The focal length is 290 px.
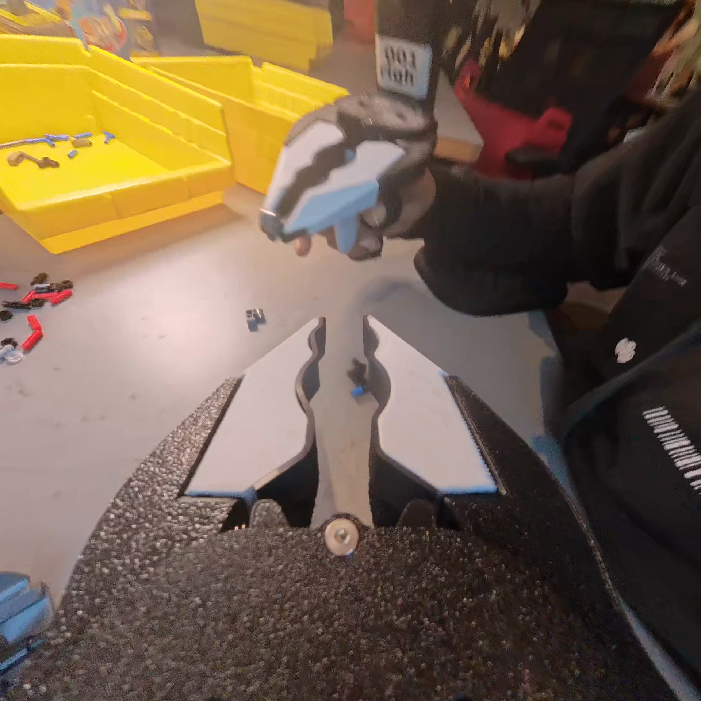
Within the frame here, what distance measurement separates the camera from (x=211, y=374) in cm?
22.1

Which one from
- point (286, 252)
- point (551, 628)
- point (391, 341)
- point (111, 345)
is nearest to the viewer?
point (551, 628)

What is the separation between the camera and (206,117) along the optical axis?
1.070ft

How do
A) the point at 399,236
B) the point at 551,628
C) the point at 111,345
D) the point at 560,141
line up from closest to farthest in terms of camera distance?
the point at 551,628 → the point at 111,345 → the point at 399,236 → the point at 560,141

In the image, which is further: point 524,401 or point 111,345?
point 524,401

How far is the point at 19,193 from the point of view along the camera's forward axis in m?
0.318

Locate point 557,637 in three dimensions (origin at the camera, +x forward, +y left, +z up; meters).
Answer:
(0.041, -0.029, -0.040)

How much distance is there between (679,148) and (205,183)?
1.406ft

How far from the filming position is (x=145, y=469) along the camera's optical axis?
0.223 feet

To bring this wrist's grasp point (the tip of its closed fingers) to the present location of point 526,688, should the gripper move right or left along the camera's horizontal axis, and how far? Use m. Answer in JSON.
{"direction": "right", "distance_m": 0.022}

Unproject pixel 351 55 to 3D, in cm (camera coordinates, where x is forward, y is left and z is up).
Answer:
(103.7, -0.5, 103.9)

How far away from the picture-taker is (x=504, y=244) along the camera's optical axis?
0.310 metres

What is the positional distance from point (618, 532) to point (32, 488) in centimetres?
33.4

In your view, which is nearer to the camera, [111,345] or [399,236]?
[111,345]

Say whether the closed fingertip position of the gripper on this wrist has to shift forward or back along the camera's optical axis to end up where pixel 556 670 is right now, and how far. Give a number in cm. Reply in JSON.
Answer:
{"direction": "back", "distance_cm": 11.4}

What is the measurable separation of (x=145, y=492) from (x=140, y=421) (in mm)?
159

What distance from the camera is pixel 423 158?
185 millimetres

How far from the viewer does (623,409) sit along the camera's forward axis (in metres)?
0.189

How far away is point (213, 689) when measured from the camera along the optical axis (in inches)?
1.46

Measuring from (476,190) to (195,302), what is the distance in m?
0.287

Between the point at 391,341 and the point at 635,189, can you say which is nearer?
the point at 391,341

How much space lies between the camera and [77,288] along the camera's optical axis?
252 millimetres

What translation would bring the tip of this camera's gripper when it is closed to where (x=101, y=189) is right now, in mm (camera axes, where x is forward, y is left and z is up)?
(106, 219, 128)

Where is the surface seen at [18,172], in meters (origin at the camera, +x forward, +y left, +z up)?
(0.343, 0.387, 0.207)

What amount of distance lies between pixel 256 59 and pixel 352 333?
0.877 metres

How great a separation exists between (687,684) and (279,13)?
1.118m

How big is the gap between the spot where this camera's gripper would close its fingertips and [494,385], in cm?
17.0
